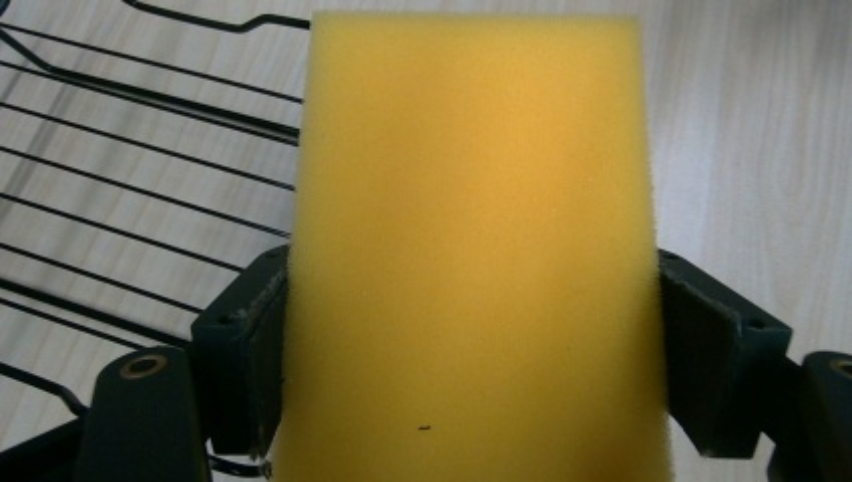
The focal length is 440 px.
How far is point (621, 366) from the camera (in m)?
0.077
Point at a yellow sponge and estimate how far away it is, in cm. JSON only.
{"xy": [473, 252], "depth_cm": 7.8}
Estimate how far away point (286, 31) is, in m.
0.221
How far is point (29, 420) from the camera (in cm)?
17.7
